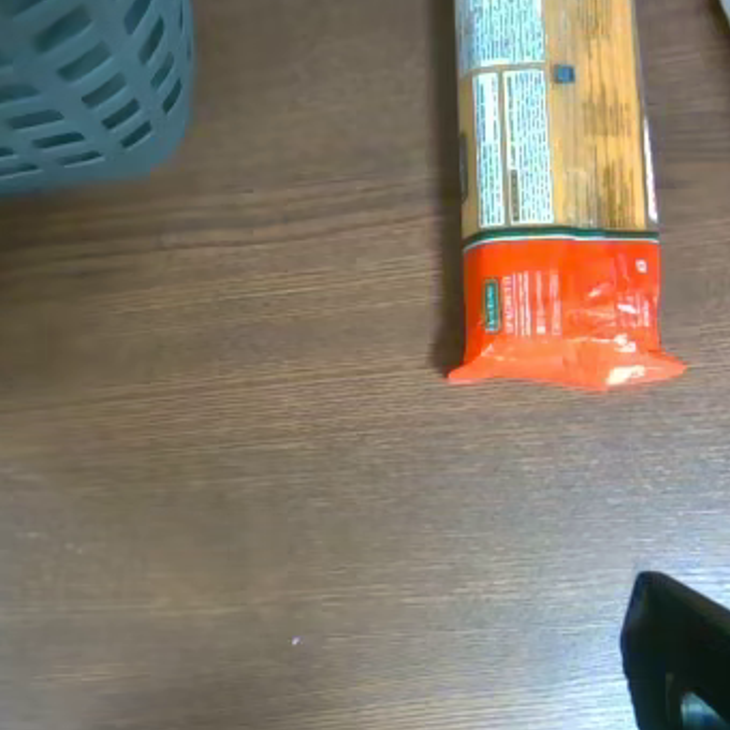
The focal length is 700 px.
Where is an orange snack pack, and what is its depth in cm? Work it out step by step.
Pixel: (561, 241)
Edges: (464, 176), (651, 178)
Size in pixels = sqrt((651 - 464)**2 + (178 - 176)**2) = 187 px
Actual size ~ 8.5 cm
Depth = focal length * actual size / size in pixels = 700 * 8.5 / 187 = 31.8 cm
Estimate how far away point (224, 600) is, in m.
0.34
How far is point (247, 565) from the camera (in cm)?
33.6
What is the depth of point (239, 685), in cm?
32.8
